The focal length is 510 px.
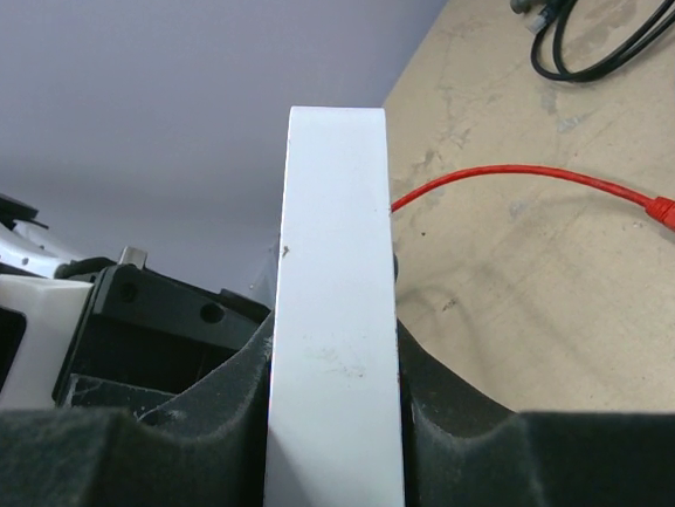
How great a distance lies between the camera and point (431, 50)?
1.981ft

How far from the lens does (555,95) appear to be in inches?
15.30

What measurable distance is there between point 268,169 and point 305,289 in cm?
63.8

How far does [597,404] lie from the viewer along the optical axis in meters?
0.265

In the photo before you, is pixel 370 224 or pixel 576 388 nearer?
pixel 370 224

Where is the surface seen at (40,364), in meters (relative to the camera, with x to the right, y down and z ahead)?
(-0.109, 0.041, 0.184)

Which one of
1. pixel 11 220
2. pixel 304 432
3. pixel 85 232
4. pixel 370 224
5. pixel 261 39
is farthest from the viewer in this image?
pixel 85 232

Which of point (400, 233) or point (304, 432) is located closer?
point (304, 432)

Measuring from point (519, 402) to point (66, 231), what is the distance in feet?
2.119

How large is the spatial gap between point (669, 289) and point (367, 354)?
23.1 cm

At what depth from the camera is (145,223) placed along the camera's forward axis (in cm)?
72.3

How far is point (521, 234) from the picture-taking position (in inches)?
14.25

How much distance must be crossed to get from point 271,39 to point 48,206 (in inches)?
14.71

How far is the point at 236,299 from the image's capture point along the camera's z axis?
0.252 meters

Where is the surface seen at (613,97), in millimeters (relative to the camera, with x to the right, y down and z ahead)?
(184, -104, 338)

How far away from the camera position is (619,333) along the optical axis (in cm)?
27.0

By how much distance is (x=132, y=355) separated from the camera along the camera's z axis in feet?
0.628

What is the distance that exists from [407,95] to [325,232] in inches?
21.41

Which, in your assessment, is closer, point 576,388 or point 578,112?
point 576,388

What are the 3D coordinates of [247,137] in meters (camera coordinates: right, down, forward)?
(-0.122, -0.156, 0.688)

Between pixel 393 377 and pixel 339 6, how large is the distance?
2.067 feet

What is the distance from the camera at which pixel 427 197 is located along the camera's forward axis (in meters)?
0.485

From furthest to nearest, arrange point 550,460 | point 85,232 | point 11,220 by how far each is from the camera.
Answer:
point 85,232 → point 11,220 → point 550,460
